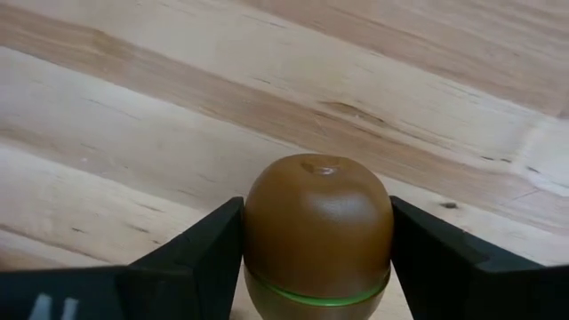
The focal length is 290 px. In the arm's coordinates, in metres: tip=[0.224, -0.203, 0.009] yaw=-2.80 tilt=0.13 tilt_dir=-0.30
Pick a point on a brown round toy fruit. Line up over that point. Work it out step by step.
Brown round toy fruit: pixel (318, 214)
Spot straight below the gripper: (317, 209)
Offset right in the picture ≈ 0.001 m
Offset up in the picture ≈ 0.012 m
Picture right, in the arm's axes = (cos(yaw), sin(yaw)) = (cos(-2.80), sin(-2.80)) = (-0.942, -0.335)
Picture up, in the arm's axes = (-sin(yaw), cos(yaw)) = (0.335, -0.942)
Move = offset right * picture right + offset up * picture up = 0.001 * (-0.942, -0.335) + 0.012 * (0.335, -0.942) = (0.003, -0.012) m
New position = tip + move = (0.224, -0.203) + (0.003, -0.012) = (0.227, -0.215) m
Length of the move = sqrt(0.003^2 + (-0.012)^2) = 0.012 m
Lined up before moving (within 0.02 m)? 0.012 < 0.02, so yes
